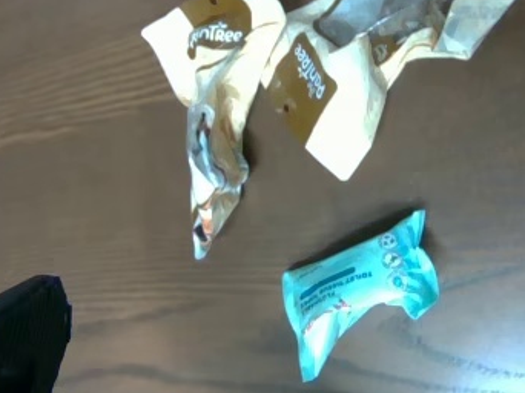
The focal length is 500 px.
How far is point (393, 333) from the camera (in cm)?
37.1
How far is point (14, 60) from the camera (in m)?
0.556
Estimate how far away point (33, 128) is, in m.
0.530
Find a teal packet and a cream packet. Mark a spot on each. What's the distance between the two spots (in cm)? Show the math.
Teal packet: at (383, 272), depth: about 33.5 cm
Cream packet: at (427, 3), depth: about 35.5 cm
Difference in the image plane: about 18.9 cm
Depth difference = 35.5 - 33.5 = 2.0 cm
Distance = sqrt(difference in the image plane^2 + depth difference^2) = sqrt(18.9^2 + 2.0^2) = 19.0 cm
